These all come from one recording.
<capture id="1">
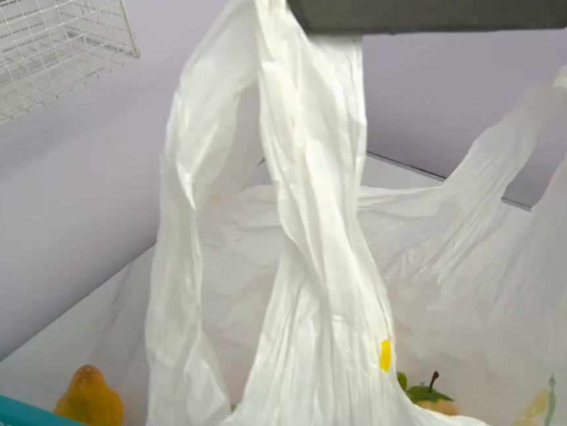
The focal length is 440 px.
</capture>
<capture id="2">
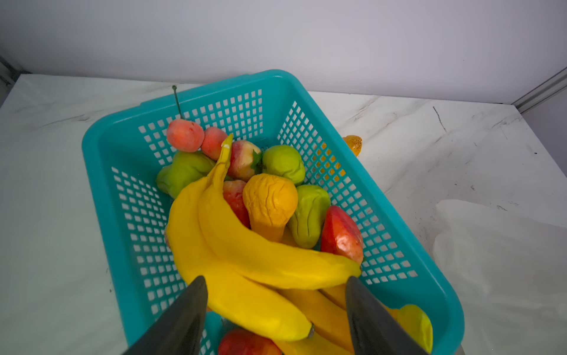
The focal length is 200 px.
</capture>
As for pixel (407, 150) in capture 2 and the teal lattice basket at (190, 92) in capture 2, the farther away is pixel (407, 150) in capture 2.
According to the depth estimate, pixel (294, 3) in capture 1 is 10.5 cm from the camera.
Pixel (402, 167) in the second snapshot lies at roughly 38.7 cm from the camera.
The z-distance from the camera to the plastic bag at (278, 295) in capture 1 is 12.8 cm.
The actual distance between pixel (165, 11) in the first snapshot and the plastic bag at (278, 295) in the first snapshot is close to 57.4 cm.
